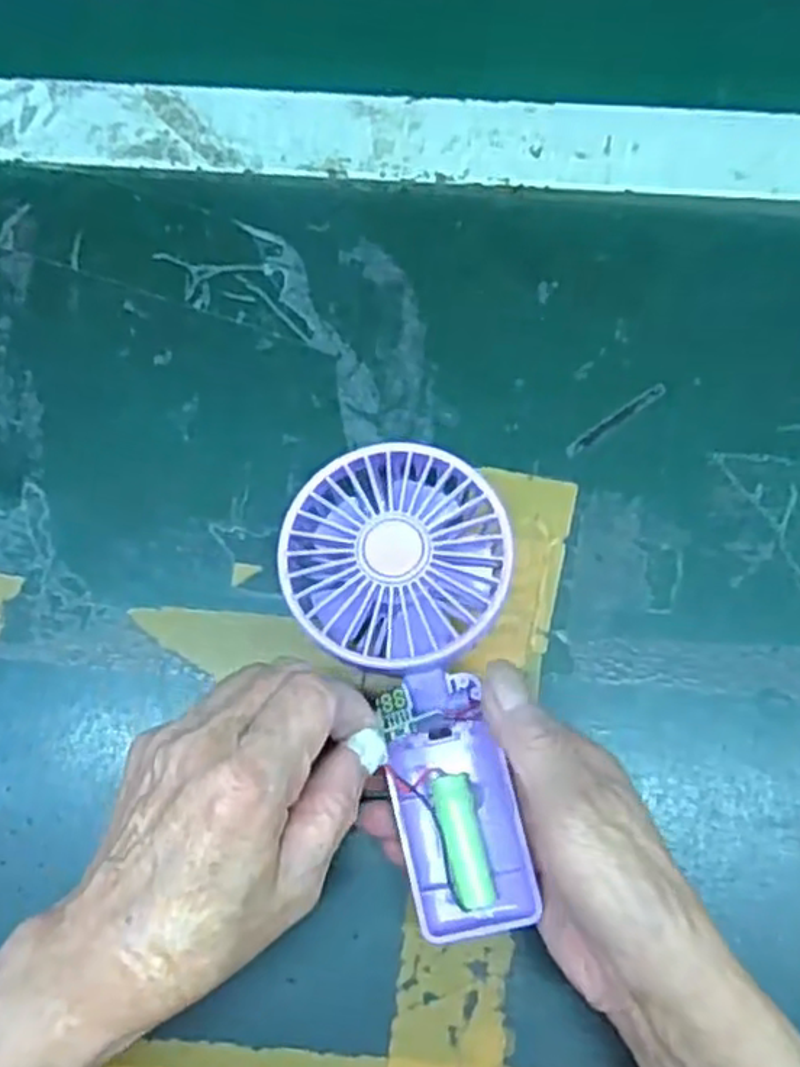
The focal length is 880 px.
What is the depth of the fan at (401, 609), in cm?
32.5
